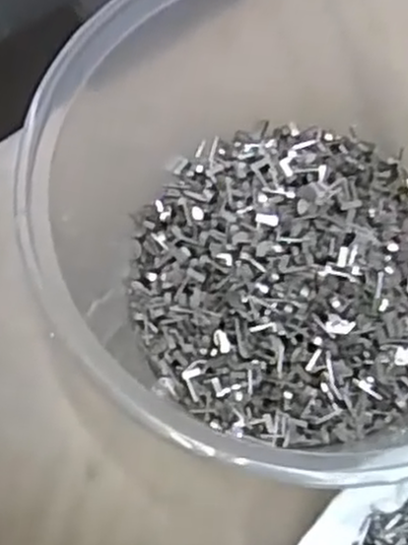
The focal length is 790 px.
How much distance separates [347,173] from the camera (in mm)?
250

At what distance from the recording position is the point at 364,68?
0.835 feet

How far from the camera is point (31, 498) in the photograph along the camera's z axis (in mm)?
224

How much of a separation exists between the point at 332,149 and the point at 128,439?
0.366 ft

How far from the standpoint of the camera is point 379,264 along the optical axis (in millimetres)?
233

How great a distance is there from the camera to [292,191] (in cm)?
24.4

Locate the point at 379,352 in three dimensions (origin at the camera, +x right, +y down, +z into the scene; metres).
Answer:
(0.051, 0.024, 0.230)

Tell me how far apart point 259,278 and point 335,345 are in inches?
1.17

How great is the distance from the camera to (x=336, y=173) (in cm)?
24.8

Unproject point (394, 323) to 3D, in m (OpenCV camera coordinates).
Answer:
(0.055, 0.016, 0.230)

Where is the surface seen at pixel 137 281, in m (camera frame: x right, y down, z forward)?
(-0.021, 0.003, 0.249)

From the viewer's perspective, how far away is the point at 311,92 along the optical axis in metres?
0.268

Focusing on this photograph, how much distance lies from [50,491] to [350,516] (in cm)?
8.7

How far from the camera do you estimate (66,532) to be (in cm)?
22.1

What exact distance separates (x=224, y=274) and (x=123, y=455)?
0.205 ft

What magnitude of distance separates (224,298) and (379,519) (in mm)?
78

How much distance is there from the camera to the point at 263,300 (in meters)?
0.235
